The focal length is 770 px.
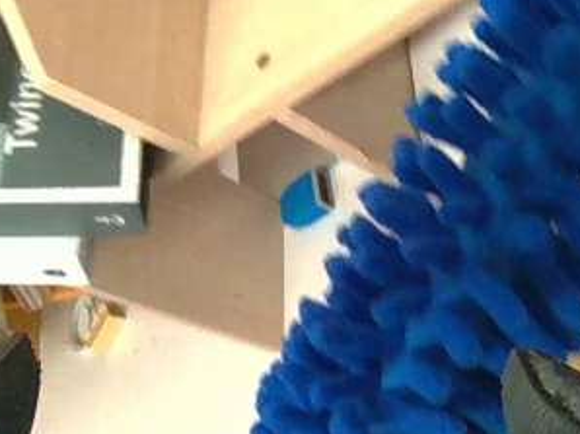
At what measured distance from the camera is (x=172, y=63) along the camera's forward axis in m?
0.411

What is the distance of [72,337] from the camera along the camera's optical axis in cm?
97.0

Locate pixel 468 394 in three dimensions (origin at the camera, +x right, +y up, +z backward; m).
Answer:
(0.042, -0.042, -0.179)

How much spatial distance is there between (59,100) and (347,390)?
0.267 metres

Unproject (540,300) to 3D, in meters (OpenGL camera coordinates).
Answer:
(0.057, -0.019, -0.175)

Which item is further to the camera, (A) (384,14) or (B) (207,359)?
(B) (207,359)

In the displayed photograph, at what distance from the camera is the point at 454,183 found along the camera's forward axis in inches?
7.39

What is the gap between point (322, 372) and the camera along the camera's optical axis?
0.206m

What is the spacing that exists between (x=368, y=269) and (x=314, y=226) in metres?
0.498

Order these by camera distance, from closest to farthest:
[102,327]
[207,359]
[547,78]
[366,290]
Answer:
1. [547,78]
2. [366,290]
3. [207,359]
4. [102,327]

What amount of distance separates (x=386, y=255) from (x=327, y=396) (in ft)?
0.129

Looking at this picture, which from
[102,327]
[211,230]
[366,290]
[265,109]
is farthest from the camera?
[102,327]

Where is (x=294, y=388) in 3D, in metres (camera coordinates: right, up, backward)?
(0.001, -0.047, -0.211)

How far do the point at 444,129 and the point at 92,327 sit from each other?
0.768 meters

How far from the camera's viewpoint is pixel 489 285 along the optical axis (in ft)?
0.563

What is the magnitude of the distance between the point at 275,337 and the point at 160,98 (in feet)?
1.081

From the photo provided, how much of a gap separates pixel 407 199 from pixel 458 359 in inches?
1.72

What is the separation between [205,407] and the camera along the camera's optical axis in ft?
2.386

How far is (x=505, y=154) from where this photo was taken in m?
0.178

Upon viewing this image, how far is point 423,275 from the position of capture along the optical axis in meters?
0.191

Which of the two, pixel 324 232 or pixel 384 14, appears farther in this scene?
pixel 324 232

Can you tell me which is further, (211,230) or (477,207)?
(211,230)

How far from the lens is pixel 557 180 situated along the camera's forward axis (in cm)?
17.1
